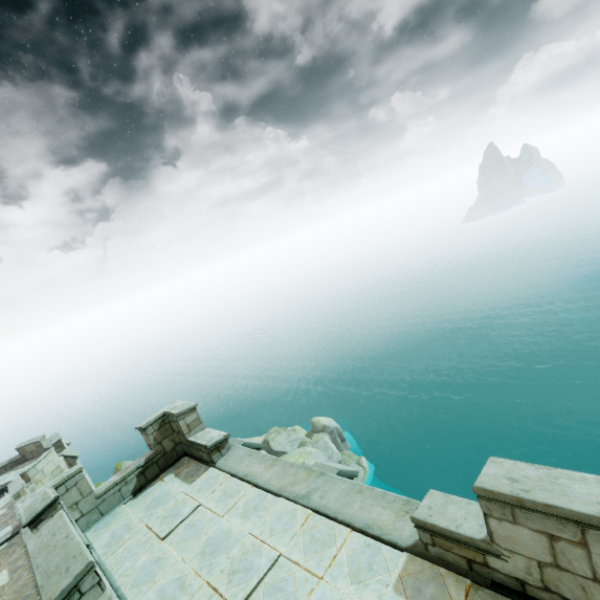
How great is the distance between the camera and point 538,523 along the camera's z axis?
3101 mm

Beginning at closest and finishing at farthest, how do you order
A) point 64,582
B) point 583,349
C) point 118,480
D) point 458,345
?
1. point 64,582
2. point 118,480
3. point 583,349
4. point 458,345

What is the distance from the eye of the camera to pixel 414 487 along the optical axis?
142ft

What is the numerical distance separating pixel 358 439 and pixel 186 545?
45.2 m

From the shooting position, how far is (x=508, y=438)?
4572cm

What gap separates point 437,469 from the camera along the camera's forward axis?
42.7 m

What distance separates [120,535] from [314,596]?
15.8 feet

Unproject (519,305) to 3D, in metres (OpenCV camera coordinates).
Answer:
(47.62, 1.49, 72.88)

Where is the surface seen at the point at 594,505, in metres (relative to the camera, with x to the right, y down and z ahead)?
(2.58, 1.82, 2.88)

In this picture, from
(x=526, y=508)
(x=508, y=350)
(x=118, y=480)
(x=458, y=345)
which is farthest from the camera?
(x=458, y=345)

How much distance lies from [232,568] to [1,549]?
66.7 feet

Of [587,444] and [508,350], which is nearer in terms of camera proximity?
[587,444]

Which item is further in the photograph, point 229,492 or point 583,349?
point 583,349

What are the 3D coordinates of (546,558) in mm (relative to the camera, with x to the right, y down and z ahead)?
(2407, 2545, 3183)

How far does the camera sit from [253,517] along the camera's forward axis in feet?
19.8

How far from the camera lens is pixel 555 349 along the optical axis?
55157 millimetres

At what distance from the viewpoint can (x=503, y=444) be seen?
45.0 metres

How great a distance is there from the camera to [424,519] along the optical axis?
415cm

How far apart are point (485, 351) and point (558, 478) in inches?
2706

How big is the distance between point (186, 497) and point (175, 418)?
6.64ft

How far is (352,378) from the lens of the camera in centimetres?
7156

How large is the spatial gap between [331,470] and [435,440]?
45.5 m
